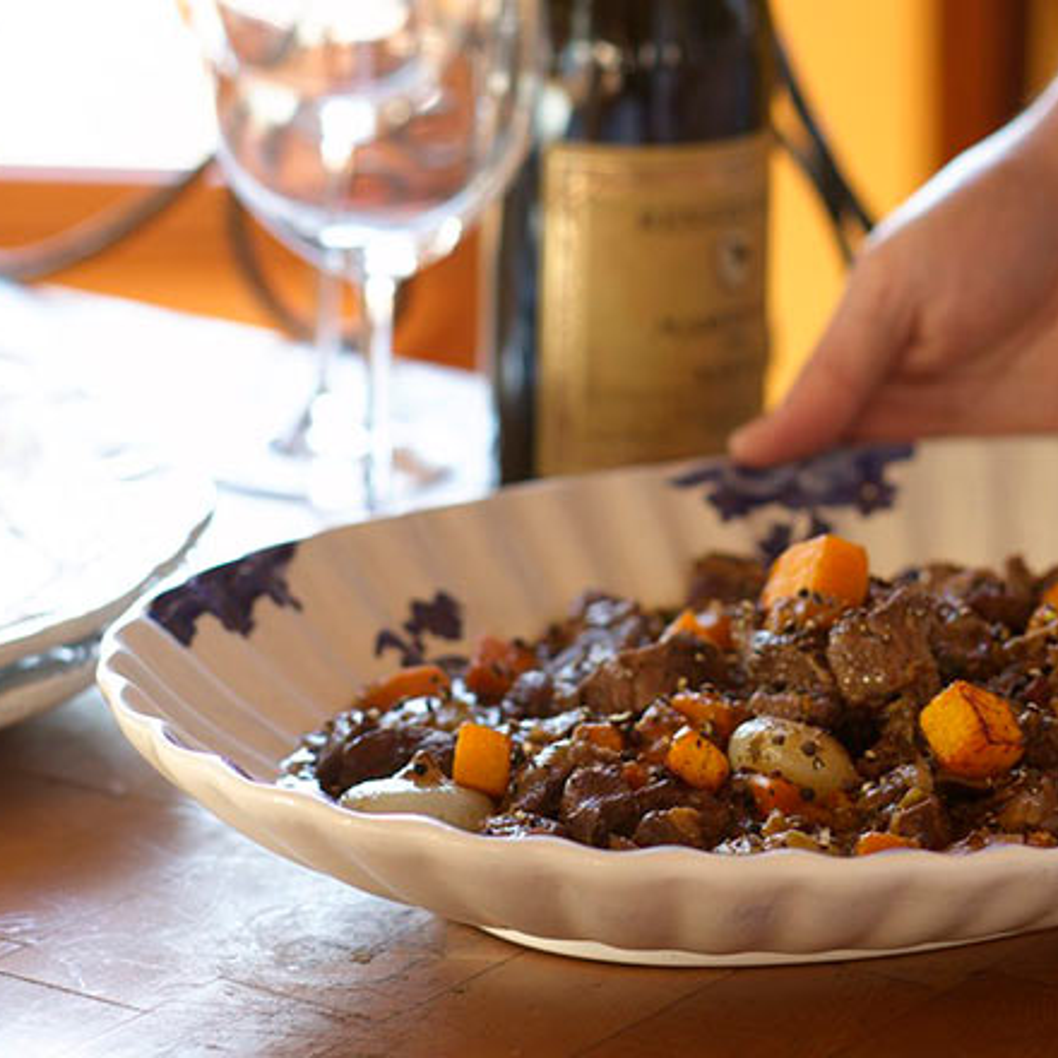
the wine bottle label distance from viewpoint: 113.5 centimetres
the point at x=66, y=818 depth from viewpoint: 90.9 centimetres
depth order the point at x=946, y=785 vs the point at x=1020, y=544 - farther: the point at x=1020, y=544
the point at x=734, y=287 depth: 115.4 centimetres
est. distance the wine bottle label @ x=650, y=301 to the point at x=734, y=287: 3.3 centimetres
